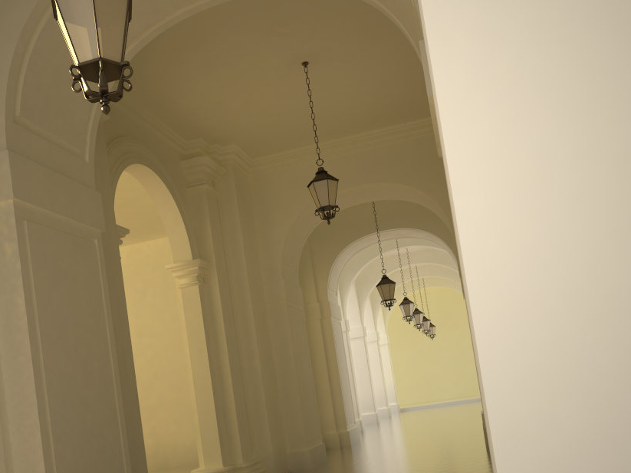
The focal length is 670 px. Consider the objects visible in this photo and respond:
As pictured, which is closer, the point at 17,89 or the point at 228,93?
the point at 17,89

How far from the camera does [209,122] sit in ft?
40.9

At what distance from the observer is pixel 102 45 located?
395 cm

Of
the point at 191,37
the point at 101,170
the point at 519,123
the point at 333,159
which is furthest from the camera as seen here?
the point at 333,159

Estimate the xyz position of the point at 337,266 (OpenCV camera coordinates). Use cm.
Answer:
(63, 85, 1913)

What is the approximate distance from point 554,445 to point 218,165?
13.2 metres

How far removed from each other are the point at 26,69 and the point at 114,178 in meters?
3.80

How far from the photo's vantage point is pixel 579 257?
0.43m

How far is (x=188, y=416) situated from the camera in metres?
18.7

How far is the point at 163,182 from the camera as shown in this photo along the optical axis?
11.8 m

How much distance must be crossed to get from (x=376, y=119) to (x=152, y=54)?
497 cm

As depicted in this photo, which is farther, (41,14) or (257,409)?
(257,409)

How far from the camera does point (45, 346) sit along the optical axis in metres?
5.80

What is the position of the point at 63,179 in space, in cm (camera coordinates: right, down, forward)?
(-245, -54, 668)

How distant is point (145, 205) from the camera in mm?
16725

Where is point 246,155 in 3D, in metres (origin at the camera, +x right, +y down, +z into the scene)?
(-1.41, -1.62, 14.17)

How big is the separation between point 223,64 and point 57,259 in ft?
17.0

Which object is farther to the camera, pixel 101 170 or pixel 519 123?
pixel 101 170

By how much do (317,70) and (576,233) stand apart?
11114mm

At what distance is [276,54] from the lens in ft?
34.6

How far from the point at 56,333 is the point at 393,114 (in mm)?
8927

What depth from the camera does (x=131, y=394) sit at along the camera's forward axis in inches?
334

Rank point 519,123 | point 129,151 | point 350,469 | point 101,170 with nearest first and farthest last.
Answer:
point 519,123 → point 101,170 → point 129,151 → point 350,469
